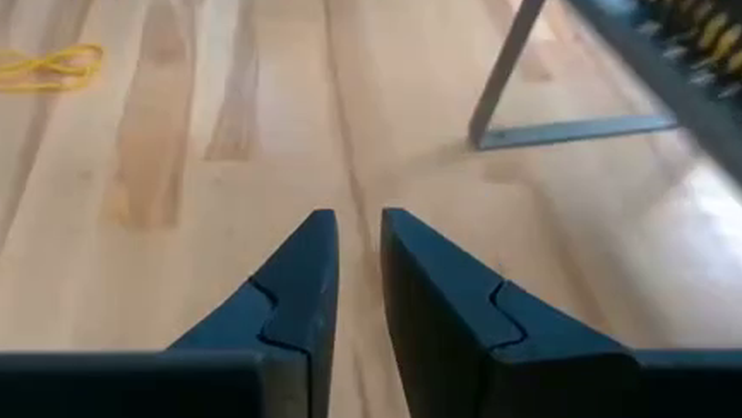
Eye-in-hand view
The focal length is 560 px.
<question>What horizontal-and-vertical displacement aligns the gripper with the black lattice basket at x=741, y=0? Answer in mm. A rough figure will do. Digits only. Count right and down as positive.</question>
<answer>[+134, -36]</answer>
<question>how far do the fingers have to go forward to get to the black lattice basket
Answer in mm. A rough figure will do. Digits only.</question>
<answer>99</answer>
